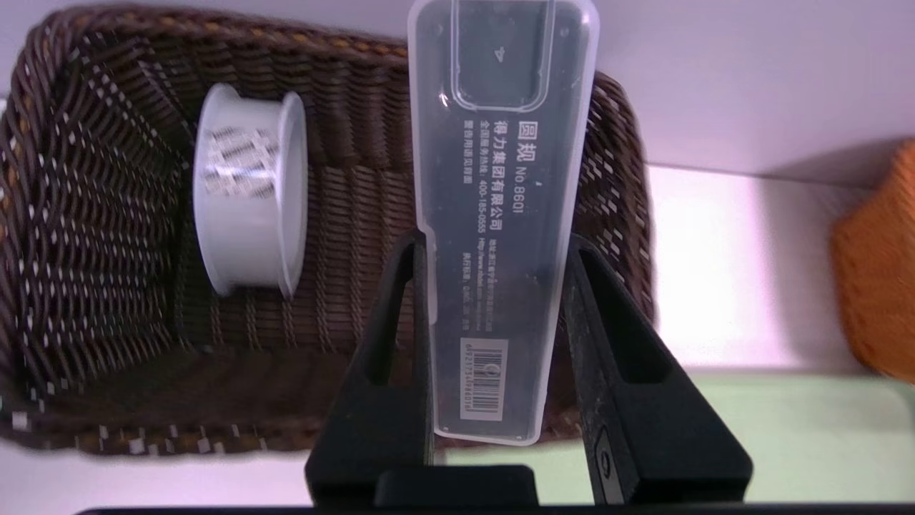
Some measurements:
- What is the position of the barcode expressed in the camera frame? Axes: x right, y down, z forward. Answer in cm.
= [0.9, 3.0, 15.4]
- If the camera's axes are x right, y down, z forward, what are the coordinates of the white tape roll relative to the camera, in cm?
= [-9.2, -5.1, 20.7]
